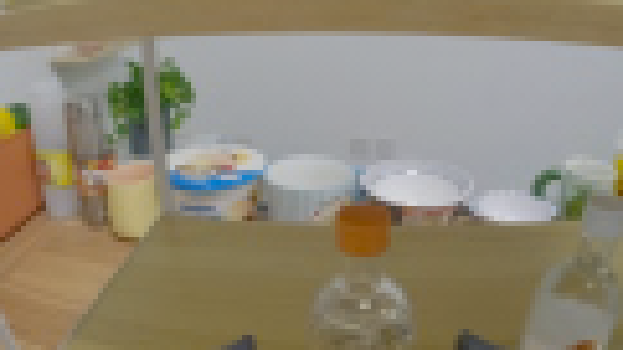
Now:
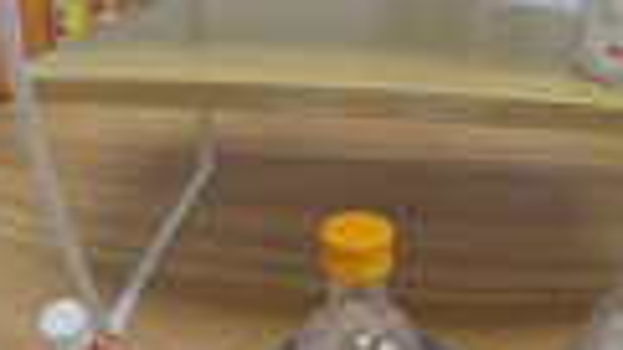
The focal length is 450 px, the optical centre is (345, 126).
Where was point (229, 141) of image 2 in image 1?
hidden
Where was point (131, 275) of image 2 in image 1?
out of view
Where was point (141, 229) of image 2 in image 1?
out of view
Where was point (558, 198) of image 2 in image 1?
out of view
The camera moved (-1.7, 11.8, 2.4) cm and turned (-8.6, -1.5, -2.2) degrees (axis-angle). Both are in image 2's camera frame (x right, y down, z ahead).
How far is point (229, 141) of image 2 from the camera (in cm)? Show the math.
Same point in image 1: hidden, so can't triangulate
Estimated depth ≈ 43.8 cm
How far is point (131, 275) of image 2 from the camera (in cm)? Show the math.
Same point in image 1: out of view, so can't triangulate
Estimated depth ≈ 26.1 cm
